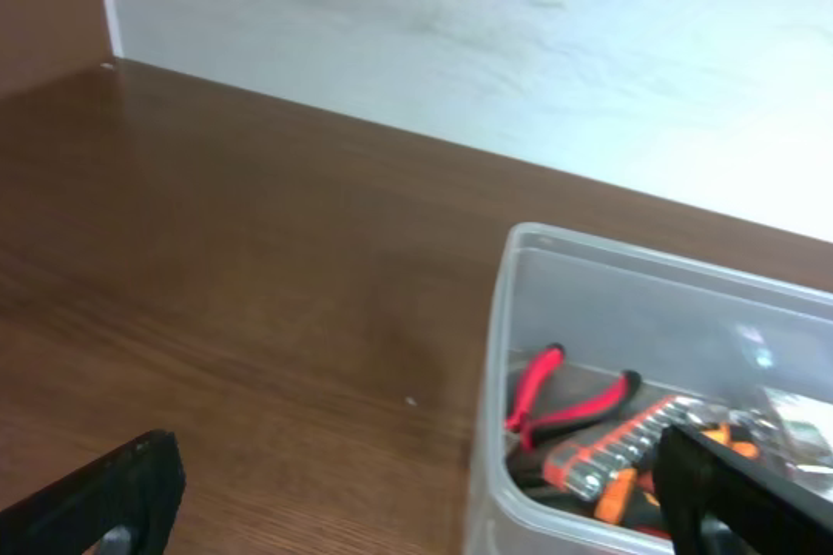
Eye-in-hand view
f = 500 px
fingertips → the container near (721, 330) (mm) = 294
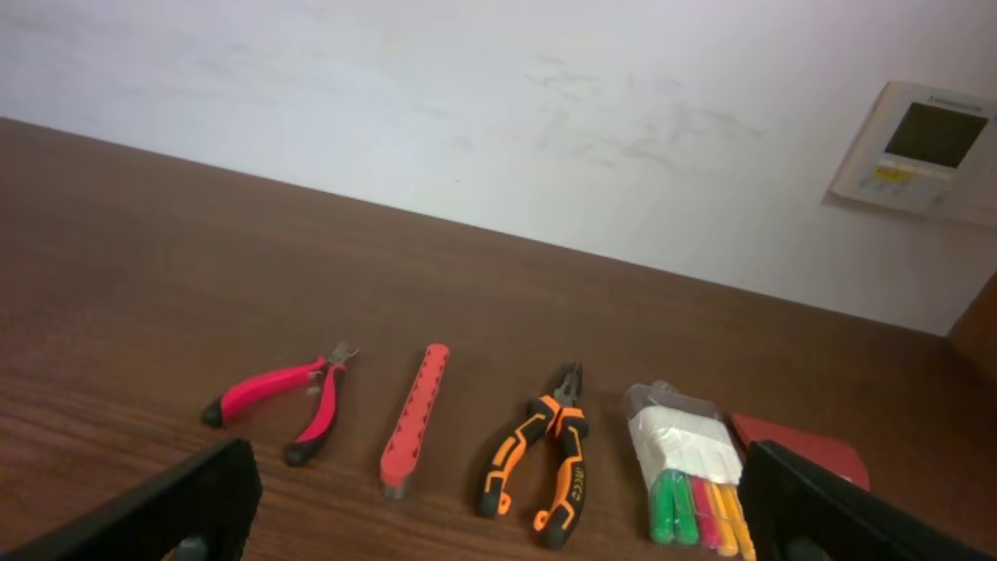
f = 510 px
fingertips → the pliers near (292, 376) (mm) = 273
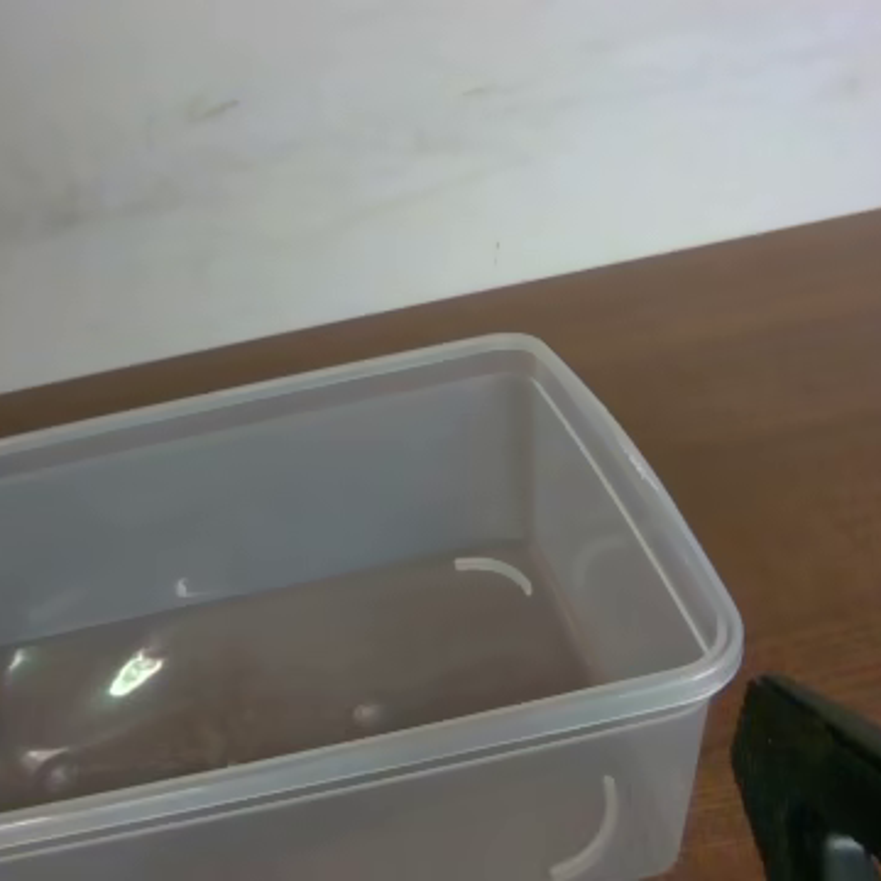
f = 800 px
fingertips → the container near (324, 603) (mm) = 266
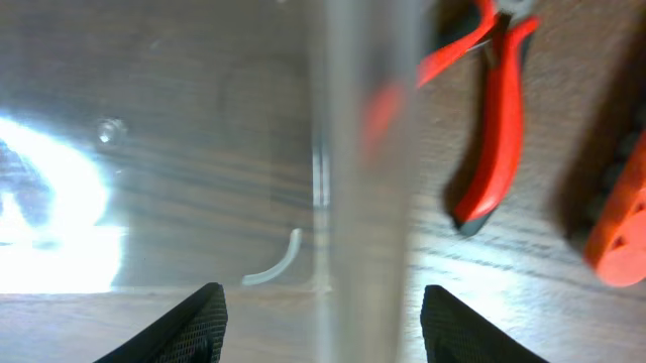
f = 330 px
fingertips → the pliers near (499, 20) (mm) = 111
